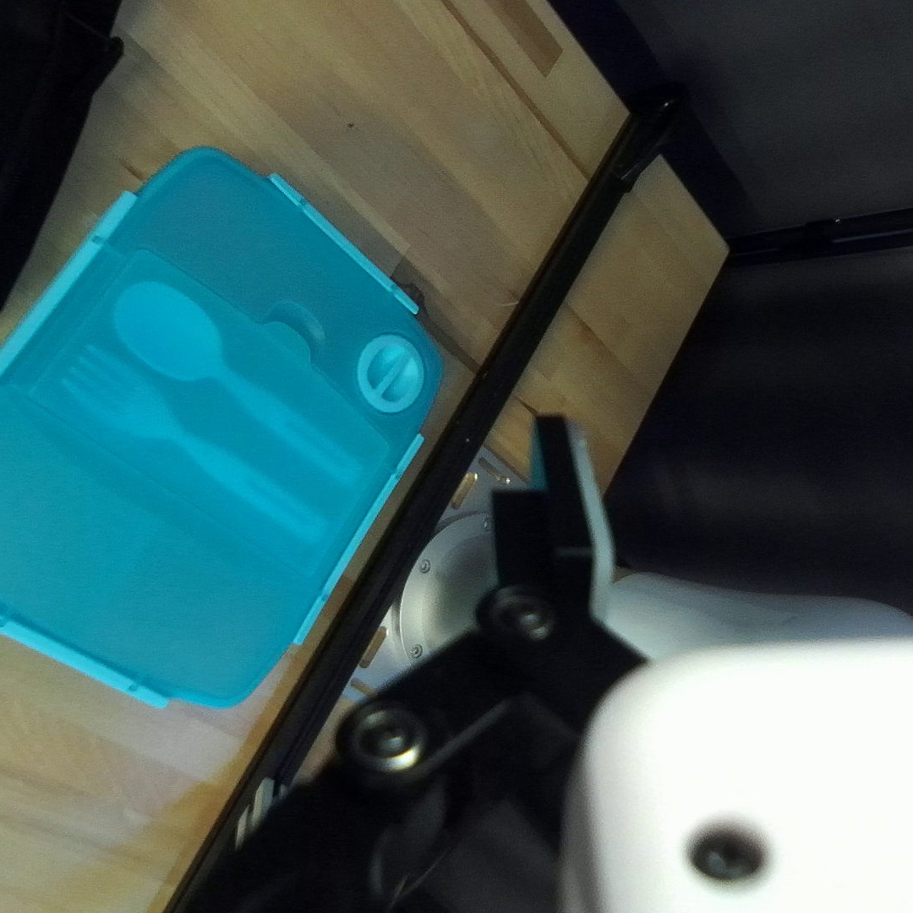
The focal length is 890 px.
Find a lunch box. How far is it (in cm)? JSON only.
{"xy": [163, 458], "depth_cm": 40.4}
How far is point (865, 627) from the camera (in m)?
0.36
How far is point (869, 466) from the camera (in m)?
0.79
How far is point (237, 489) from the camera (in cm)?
42.7
